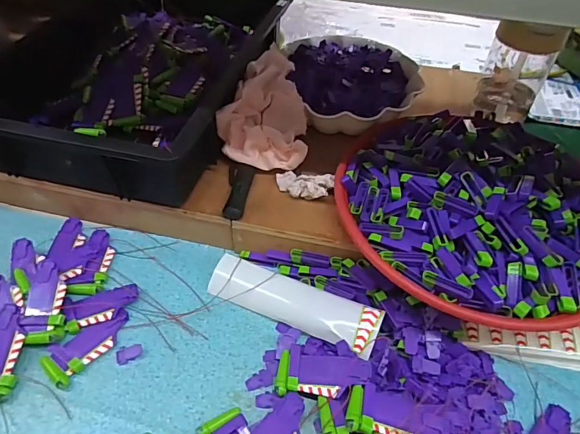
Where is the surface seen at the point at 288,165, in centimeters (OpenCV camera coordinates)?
(-0.2, -6.5, 51.8)

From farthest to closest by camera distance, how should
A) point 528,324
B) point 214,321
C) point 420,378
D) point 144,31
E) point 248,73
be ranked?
point 144,31 → point 248,73 → point 214,321 → point 420,378 → point 528,324

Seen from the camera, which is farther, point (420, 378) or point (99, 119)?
point (99, 119)

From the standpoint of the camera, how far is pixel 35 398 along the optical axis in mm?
398

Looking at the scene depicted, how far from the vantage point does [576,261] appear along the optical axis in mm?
409

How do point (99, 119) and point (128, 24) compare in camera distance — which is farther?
point (128, 24)

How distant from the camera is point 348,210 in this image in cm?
44.9

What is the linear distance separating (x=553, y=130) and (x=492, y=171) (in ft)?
1.124

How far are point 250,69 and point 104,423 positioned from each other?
435mm

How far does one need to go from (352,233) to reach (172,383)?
0.769 ft

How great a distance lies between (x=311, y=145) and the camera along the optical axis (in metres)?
0.611

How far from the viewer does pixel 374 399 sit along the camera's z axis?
0.380 m

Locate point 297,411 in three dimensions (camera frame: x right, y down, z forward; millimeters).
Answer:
(7, 180, 384)

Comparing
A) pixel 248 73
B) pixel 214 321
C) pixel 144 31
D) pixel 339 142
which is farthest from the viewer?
pixel 144 31

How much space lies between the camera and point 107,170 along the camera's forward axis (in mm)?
441

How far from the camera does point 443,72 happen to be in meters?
0.728

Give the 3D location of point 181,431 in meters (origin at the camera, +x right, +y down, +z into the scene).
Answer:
(-0.100, 0.198, 0.385)

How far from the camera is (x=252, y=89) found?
21.34 inches

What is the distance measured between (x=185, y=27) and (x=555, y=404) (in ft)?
2.337

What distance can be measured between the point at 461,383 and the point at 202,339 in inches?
10.42

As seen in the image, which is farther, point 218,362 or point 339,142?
point 339,142

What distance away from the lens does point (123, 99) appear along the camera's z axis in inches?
22.43

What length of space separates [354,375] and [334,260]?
134 mm
